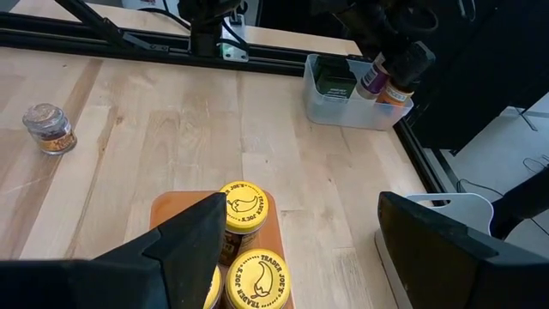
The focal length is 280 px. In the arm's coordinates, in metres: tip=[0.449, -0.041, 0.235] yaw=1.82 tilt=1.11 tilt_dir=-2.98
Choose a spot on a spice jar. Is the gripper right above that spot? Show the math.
Spice jar: pixel (46, 123)
Going straight down, the gripper lands at: (262, 299)
Error right in the image ≈ -0.259 m
Error up in the image ≈ 0.188 m
Image right, in the arm's axes = (cos(yaw), sin(yaw)) = (cos(1.82), sin(1.82)) = (-0.247, 0.969)
Image up, in the arm's axes = (-sin(yaw), cos(yaw)) = (-0.969, -0.247)
Move = error right × image right + error up × image up = -0.259 × (-0.247, 0.969) + 0.188 × (-0.969, -0.247) = (-0.118, -0.297) m
Goal = tip + move = (0.449, -0.041) + (-0.118, -0.297) = (0.331, -0.338) m
Distance to move = √((-0.118)² + (-0.297)²) = 0.320 m
Lined up (within 0.02 m)? 0.320 ≥ 0.02, so no
